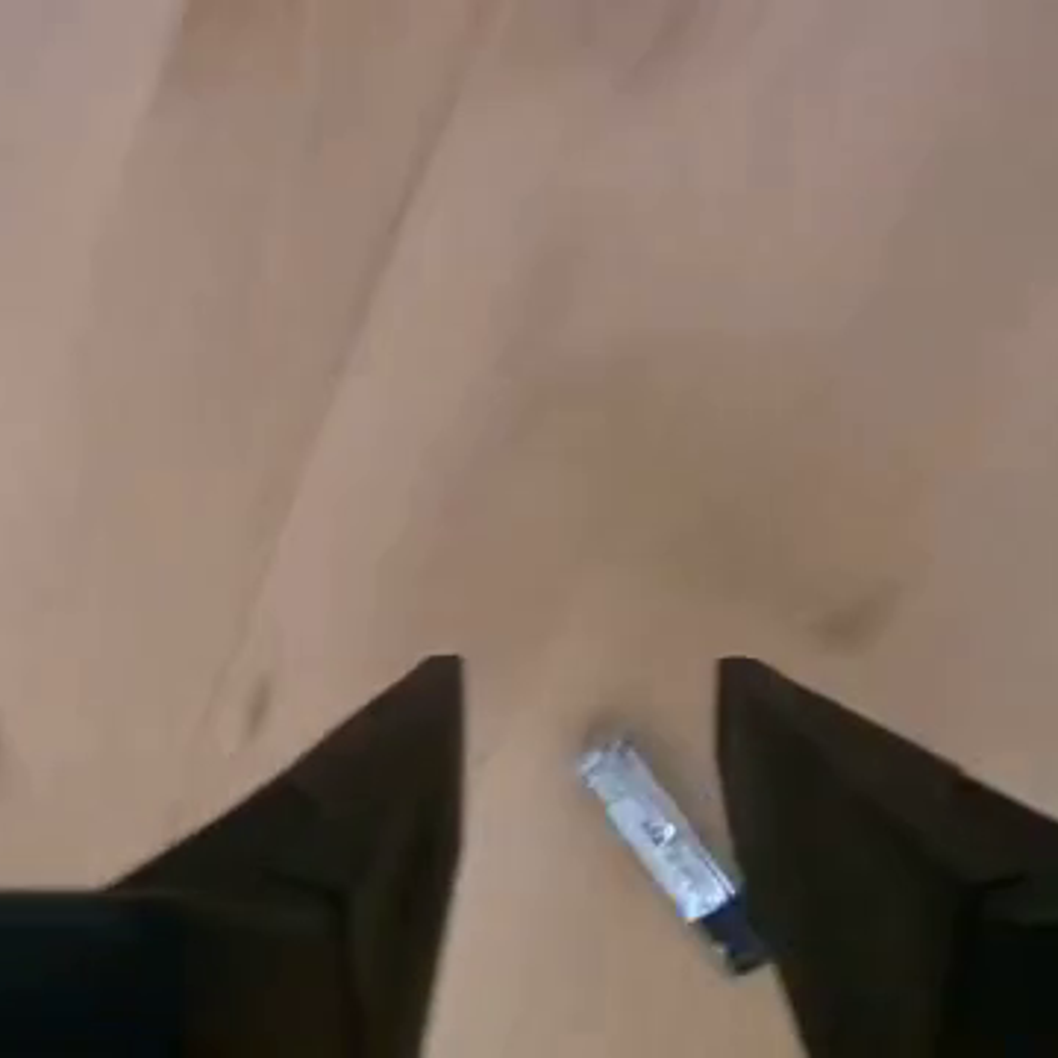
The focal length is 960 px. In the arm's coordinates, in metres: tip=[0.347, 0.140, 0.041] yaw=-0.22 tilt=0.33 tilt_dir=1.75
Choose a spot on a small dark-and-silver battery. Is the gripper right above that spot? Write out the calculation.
Small dark-and-silver battery: pixel (692, 877)
Spot straight below the gripper: (620, 645)
Offset right in the picture ≈ 0.012 m
Offset up in the picture ≈ -0.038 m
Picture right, in the arm's axes = (cos(yaw), sin(yaw)) = (cos(-0.22), sin(-0.22)) = (0.976, -0.218)
Picture up, in the arm's axes = (-sin(yaw), cos(yaw)) = (0.218, 0.976)
Move = offset right × picture right + offset up × picture up = 0.012 × (0.976, -0.218) + (-0.038) × (0.218, 0.976) = (0.003, -0.040) m
Goal = tip + move = (0.347, 0.140) + (0.003, -0.040) = (0.350, 0.100) m
Distance to move = √(0.003² + (-0.040)²) = 0.040 m
Lined up (within 0.02 m)? 0.040 ≥ 0.02, so no
